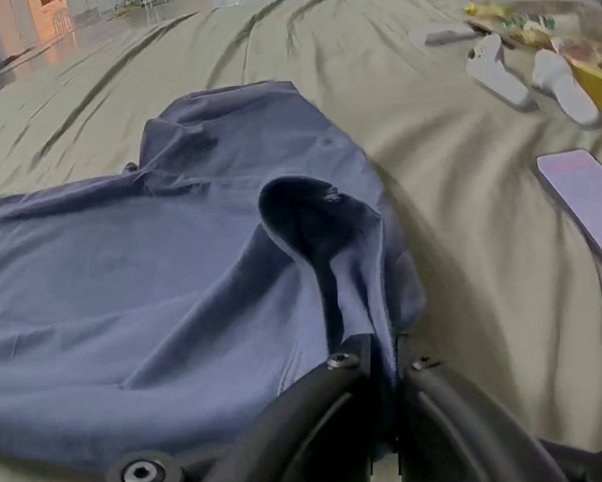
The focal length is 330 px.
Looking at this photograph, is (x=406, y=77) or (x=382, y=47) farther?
(x=382, y=47)

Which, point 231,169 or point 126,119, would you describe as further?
point 126,119

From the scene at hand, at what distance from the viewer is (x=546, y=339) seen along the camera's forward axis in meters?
0.152

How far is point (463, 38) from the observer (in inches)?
17.23

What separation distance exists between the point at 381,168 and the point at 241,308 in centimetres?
16.1

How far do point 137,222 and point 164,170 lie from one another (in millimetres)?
49

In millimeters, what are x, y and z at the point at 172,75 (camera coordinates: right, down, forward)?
(-217, -248, 467)

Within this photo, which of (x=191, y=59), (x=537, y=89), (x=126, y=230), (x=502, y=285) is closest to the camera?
(x=502, y=285)

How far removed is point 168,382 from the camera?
0.160 m

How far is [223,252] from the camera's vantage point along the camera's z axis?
8.34 inches

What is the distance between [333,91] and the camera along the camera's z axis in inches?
14.11

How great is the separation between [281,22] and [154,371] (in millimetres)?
652

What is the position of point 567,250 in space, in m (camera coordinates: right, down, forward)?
(0.185, 0.012, 0.182)

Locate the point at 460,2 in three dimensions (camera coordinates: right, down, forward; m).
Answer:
(0.366, -0.592, 0.609)

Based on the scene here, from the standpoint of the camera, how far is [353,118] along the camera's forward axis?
31.7 cm

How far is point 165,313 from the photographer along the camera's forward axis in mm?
186

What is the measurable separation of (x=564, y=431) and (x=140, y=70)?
28.23 inches

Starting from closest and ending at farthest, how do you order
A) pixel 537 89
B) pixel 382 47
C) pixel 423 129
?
pixel 423 129 < pixel 537 89 < pixel 382 47

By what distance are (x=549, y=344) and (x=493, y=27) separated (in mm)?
580

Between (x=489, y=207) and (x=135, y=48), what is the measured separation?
794 millimetres

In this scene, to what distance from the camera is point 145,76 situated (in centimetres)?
49.3

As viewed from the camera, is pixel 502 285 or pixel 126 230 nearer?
pixel 502 285

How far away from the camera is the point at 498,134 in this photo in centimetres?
27.1
